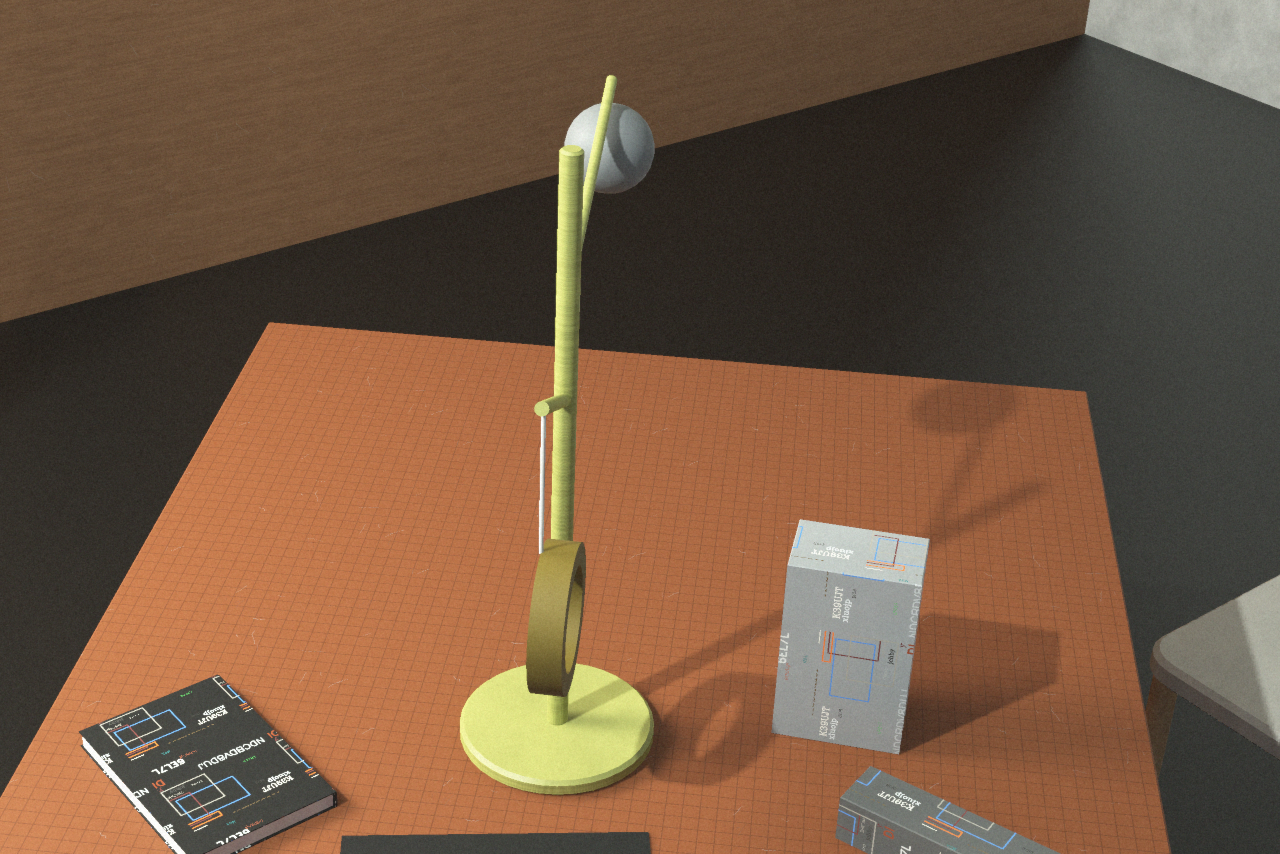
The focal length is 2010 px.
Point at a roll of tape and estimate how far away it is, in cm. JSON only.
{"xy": [553, 617], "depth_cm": 134.2}
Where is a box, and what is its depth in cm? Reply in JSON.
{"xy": [848, 635], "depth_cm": 150.8}
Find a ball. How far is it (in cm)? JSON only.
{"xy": [618, 148], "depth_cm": 145.6}
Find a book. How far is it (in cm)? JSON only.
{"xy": [207, 770], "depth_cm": 148.3}
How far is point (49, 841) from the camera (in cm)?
143.3
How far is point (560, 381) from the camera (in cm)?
139.2
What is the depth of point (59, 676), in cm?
269.1
